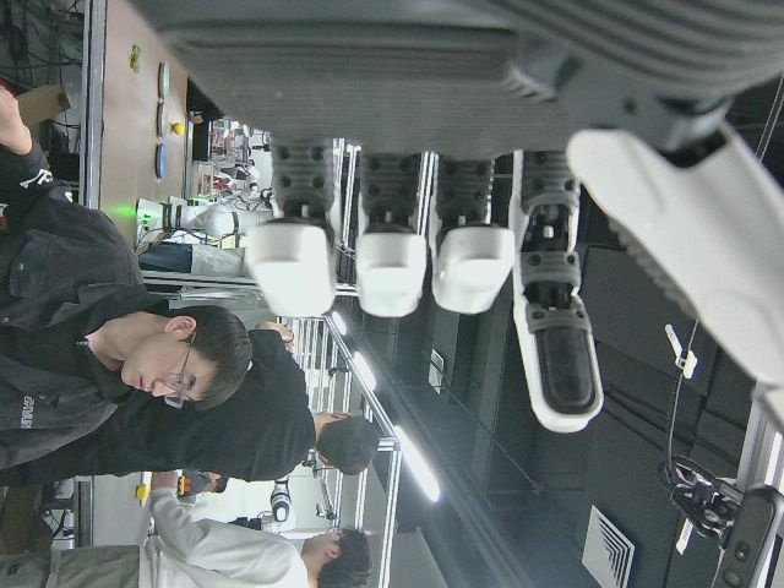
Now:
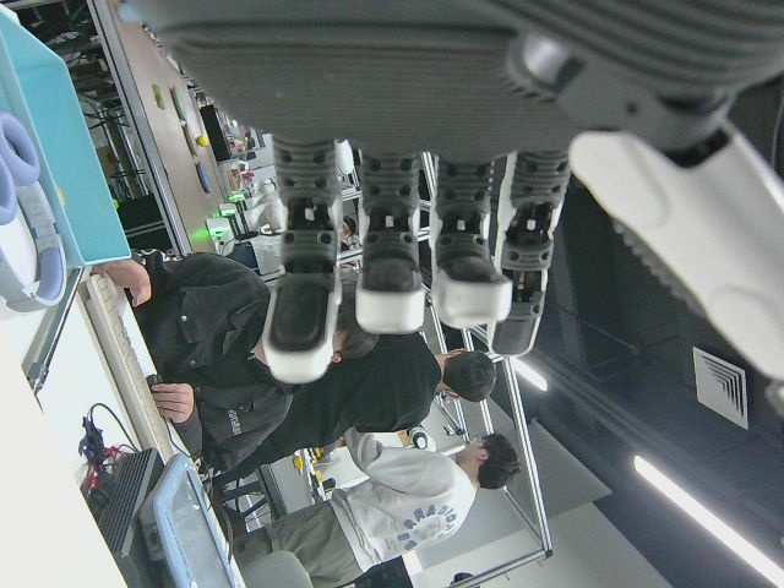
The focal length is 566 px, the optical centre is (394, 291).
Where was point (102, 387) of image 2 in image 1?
out of view
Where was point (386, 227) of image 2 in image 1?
moved
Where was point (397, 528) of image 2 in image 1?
out of view
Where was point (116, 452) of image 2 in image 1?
out of view
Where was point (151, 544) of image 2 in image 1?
out of view
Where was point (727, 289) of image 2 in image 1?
on the gripper
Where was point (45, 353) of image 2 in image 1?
out of view
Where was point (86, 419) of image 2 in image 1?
out of view
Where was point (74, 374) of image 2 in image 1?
out of view
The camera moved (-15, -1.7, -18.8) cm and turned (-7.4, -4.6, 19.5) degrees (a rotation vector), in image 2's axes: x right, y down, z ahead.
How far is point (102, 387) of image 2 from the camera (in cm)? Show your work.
Match in image 1: out of view, so can't triangulate
Estimated depth ~ 91.6 cm
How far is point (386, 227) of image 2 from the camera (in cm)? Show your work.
Match in image 1: it moved, so can't triangulate
Estimated depth ~ 17.6 cm
